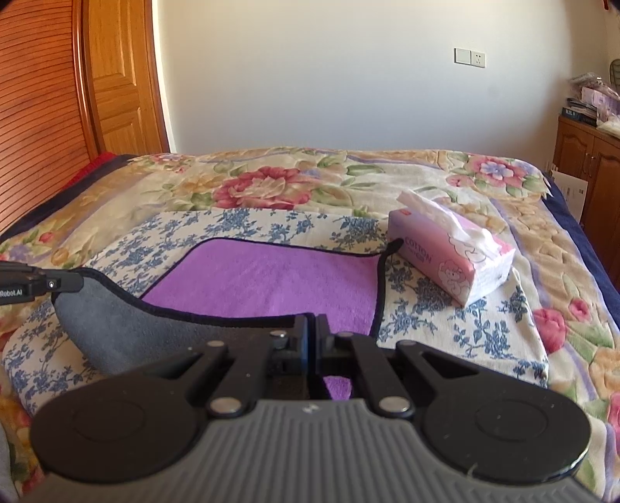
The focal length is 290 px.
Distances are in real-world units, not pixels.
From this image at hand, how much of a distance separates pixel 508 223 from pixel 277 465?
0.584 metres

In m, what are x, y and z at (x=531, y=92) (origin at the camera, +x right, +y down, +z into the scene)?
(1.165, -0.858, 1.001)

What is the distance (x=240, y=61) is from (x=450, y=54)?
1.167 meters

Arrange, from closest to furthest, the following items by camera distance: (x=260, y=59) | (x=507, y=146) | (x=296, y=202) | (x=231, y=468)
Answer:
(x=231, y=468)
(x=296, y=202)
(x=507, y=146)
(x=260, y=59)

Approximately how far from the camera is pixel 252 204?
58.2 cm

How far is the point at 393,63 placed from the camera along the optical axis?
1.191 meters

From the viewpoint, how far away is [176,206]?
0.585 metres

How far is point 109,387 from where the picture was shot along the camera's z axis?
5.2 centimetres

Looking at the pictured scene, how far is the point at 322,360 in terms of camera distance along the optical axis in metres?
0.091

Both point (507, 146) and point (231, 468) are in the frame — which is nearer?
point (231, 468)

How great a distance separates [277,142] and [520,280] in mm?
1562

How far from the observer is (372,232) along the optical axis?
16.90 inches

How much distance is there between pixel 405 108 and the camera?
1312 millimetres

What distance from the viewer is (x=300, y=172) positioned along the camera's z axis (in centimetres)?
72.9

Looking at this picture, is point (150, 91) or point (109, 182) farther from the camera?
point (150, 91)

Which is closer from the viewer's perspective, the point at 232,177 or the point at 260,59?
the point at 232,177

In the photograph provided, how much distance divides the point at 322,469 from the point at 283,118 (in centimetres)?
171.2

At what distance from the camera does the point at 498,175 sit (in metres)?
0.639

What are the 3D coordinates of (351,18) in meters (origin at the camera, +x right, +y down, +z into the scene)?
(0.204, -1.212, 1.097)

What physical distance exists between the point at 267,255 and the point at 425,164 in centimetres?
53.9

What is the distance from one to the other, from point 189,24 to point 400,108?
1.421 meters

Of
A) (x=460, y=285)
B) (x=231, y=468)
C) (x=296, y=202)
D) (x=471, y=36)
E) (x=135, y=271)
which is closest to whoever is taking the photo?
(x=231, y=468)

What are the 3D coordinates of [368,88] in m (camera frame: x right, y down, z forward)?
(0.298, -0.869, 1.307)
